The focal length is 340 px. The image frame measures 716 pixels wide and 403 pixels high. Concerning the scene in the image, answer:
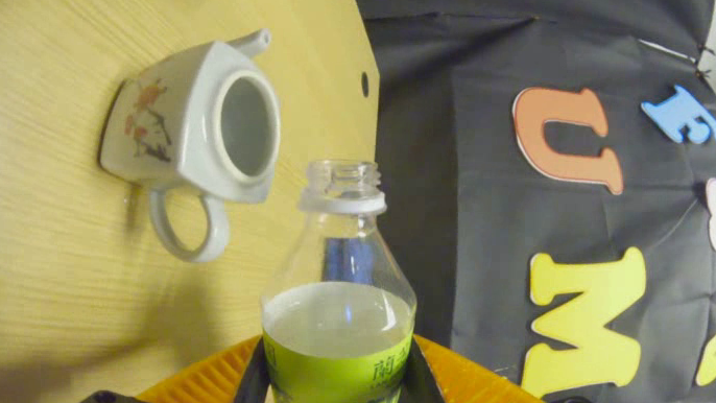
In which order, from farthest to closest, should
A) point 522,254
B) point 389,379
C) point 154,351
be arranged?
point 522,254, point 154,351, point 389,379

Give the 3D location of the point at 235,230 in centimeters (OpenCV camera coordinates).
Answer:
(-9.9, 2.7, 25.6)

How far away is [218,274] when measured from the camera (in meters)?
0.23

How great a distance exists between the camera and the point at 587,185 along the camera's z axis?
25.69 inches

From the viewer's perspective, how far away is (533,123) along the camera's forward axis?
729mm

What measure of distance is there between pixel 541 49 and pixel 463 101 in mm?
406

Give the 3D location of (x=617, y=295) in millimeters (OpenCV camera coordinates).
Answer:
(570, 236, 537)

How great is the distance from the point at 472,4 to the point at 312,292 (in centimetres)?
111.5

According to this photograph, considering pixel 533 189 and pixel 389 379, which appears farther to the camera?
pixel 533 189

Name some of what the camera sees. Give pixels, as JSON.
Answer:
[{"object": "wooden desk", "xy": [17, 250]}, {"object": "teapot", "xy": [194, 129]}, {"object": "water bottle", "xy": [340, 333]}]

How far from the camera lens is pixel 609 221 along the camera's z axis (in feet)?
2.00

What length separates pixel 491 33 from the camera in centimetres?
86.7

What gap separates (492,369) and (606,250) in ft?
1.26

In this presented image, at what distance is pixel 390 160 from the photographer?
28.50 inches

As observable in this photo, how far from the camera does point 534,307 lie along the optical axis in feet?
1.85

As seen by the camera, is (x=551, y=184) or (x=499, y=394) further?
(x=551, y=184)

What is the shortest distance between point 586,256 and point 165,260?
29.13 inches

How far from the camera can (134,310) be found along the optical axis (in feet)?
0.49
